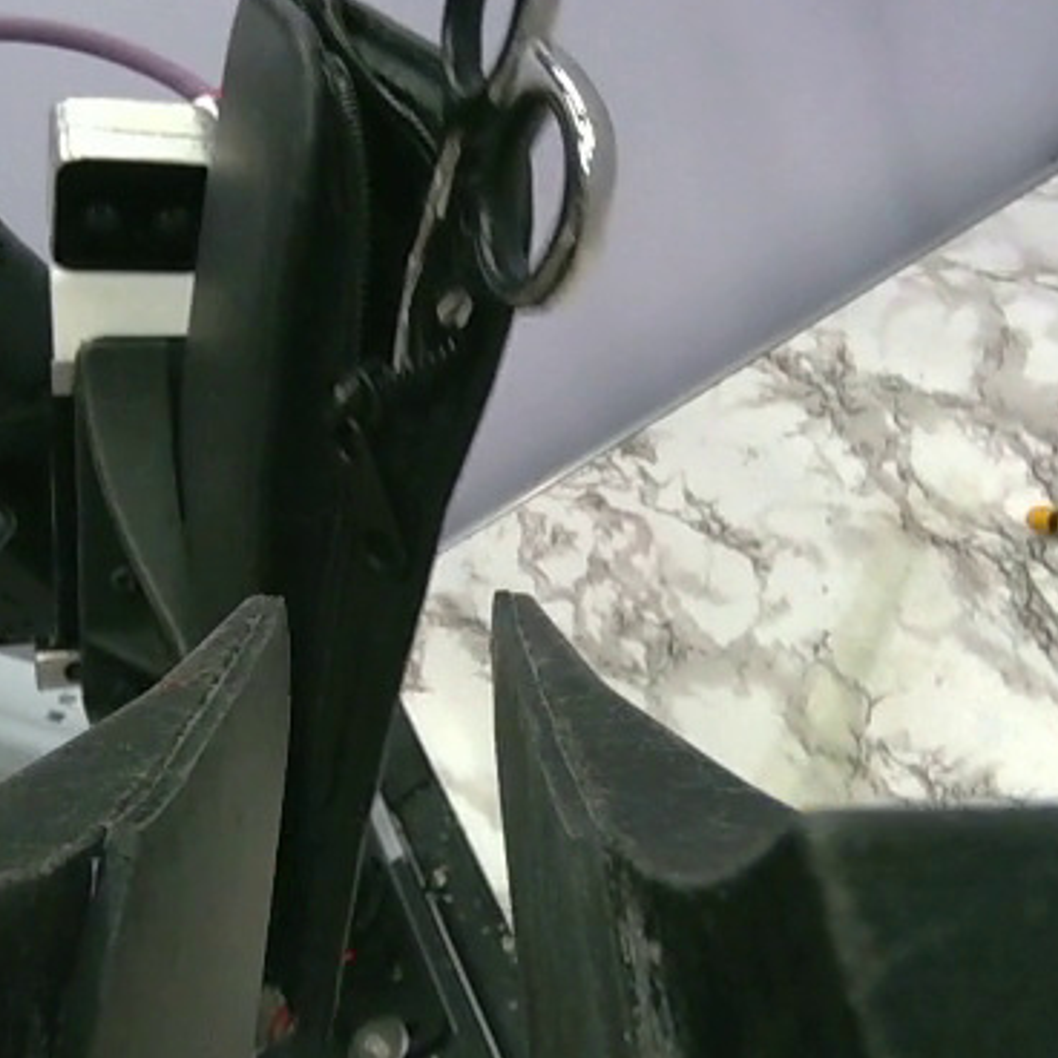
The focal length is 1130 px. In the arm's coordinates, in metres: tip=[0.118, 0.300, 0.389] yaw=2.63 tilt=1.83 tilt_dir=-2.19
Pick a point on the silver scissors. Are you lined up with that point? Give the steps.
Silver scissors: pixel (530, 84)
Going straight down, the gripper lands: below the picture
Error right in the picture ≈ 0.041 m
Error up in the picture ≈ 0.019 m
Picture right, in the arm's axes = (cos(yaw), sin(yaw)) = (cos(2.63), sin(2.63)) = (-0.872, 0.490)
Picture up, in the arm's axes = (-sin(yaw), cos(yaw)) = (-0.490, -0.872)
Move = error right × picture right + error up × picture up = 0.041 × (-0.872, 0.490) + 0.019 × (-0.490, -0.872) = (-0.045, 0.004) m
Target = tip + move = (0.118, 0.300) + (-0.045, 0.004) = (0.073, 0.304) m
Length of the move = √((-0.045)² + 0.004²) = 0.045 m
Lined up (within 0.02 m)? 0.045 ≥ 0.02, so no
